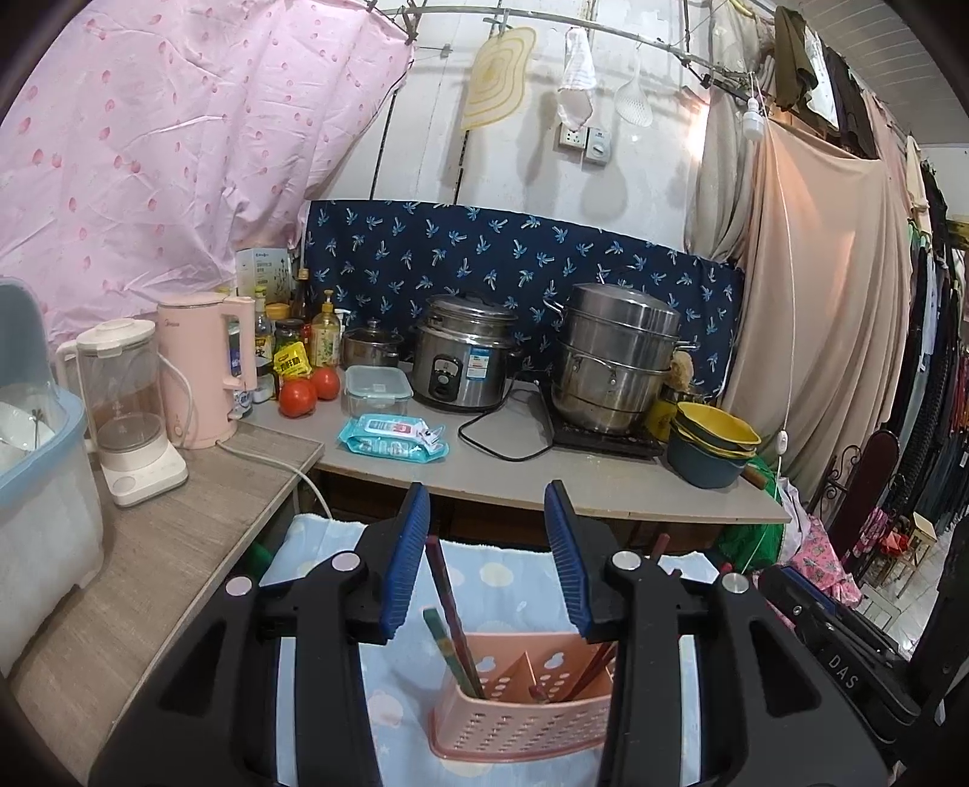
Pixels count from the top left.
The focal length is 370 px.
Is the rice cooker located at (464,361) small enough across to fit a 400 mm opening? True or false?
true
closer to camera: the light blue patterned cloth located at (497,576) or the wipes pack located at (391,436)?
The light blue patterned cloth sits closer.
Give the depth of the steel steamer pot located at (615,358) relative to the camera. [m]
0.771 m from the camera.
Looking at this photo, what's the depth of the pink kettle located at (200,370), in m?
Approximately 0.462 m.
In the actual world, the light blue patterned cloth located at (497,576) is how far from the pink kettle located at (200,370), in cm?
Approximately 54.5 cm.
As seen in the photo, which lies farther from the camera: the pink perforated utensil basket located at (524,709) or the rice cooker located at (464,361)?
The rice cooker is the more distant one.
